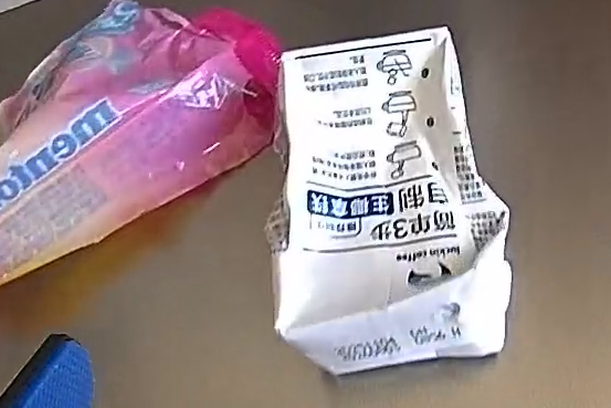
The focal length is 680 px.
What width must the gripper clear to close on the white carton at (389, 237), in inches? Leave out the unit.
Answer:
2.1
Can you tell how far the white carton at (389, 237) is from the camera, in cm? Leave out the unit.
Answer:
15.8
